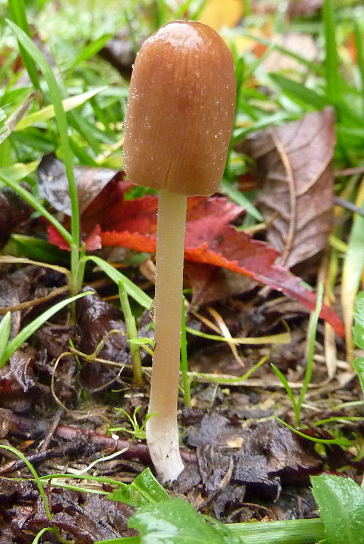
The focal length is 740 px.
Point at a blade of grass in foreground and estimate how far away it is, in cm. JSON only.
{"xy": [63, 142], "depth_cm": 15.5}
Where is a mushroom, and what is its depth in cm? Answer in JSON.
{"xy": [177, 169], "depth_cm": 12.5}
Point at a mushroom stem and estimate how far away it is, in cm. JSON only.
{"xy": [167, 335], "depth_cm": 13.9}
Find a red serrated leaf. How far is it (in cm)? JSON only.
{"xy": [198, 239], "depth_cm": 17.9}
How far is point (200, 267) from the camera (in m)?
0.179
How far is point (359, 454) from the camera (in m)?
0.151
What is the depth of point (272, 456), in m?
0.145
